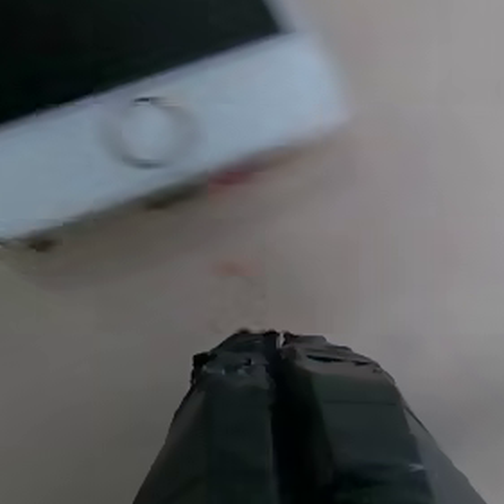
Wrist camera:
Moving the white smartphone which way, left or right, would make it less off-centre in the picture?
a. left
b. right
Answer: b.
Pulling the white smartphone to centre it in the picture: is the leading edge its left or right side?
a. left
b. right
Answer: b.
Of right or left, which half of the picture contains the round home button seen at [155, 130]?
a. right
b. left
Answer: b.
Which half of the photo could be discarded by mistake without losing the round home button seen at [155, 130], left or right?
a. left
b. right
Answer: b.
